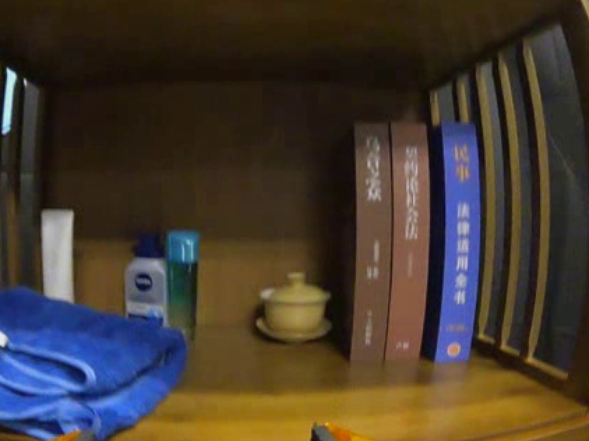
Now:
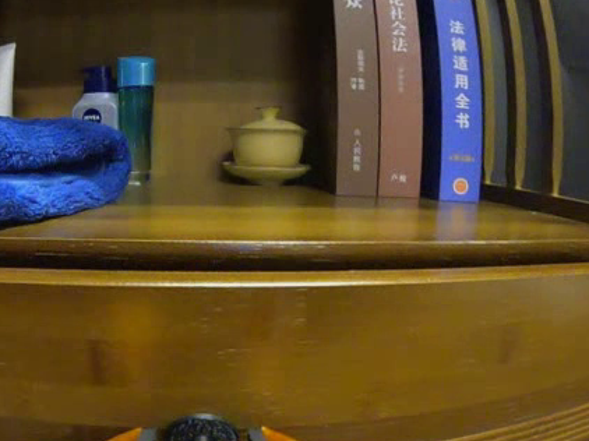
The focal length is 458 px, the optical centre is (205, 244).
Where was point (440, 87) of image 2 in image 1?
[443, 267]
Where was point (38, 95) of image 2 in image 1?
[91, 248]
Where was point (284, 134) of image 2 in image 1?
[309, 306]
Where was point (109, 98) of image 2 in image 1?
[158, 265]
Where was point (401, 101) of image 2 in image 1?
[408, 280]
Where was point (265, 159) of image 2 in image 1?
[293, 327]
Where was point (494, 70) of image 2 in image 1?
[494, 230]
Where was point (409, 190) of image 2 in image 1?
[410, 355]
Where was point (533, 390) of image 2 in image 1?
out of view
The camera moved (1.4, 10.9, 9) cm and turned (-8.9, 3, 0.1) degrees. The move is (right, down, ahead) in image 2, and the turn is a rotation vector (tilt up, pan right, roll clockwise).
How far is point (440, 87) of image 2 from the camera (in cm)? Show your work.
Match in image 1: (443, 267)
Lens distortion: too large to triangulate
Depth: about 31.5 cm
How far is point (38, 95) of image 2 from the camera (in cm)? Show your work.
Match in image 1: (91, 248)
Lens distortion: too large to triangulate
Depth: about 47.8 cm
